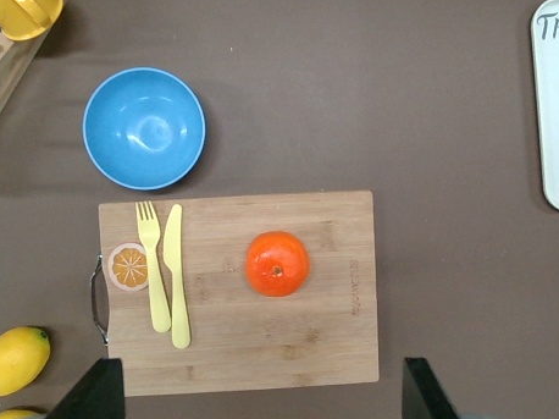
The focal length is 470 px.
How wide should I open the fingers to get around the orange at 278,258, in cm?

Maybe 7.1cm.

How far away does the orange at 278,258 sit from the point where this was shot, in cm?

Approximately 52.3cm.

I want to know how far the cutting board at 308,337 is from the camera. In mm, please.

The depth is 577mm.

